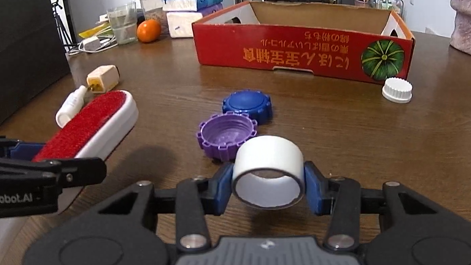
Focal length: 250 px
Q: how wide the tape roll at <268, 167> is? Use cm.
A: 3.6
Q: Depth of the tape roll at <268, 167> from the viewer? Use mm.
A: 123
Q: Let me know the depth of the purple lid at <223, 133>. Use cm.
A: 22.9
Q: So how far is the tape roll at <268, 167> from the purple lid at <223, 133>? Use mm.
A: 114
